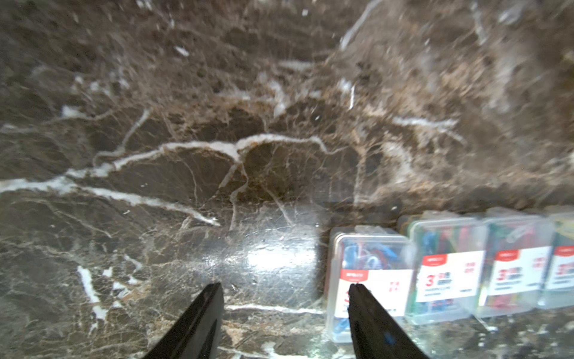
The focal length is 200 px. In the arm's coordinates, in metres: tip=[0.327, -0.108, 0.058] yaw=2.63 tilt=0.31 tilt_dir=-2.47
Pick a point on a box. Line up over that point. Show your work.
Box: at (519, 246)
Spot straight below the gripper: (276, 243)
Error right in the picture: about 0.163 m
Error up in the picture: about 0.001 m
Picture right, in the arm's axes = (cos(yaw), sin(yaw)) = (cos(2.63), sin(2.63)) = (-0.872, 0.490)
Picture up, in the arm's axes = (-sin(yaw), cos(yaw)) = (-0.490, -0.872)
Move = error right * picture right + error up * picture up = 0.163 * (-0.872, 0.490) + 0.001 * (-0.490, -0.872) = (-0.143, 0.079) m
Target = tip + move = (0.327, -0.108) + (-0.143, 0.079) = (0.184, -0.029) m
Distance to move = sqrt((-0.143)^2 + 0.079^2) = 0.163 m
Lined up before moving (within 0.02 m)? 0.163 >= 0.02, so no
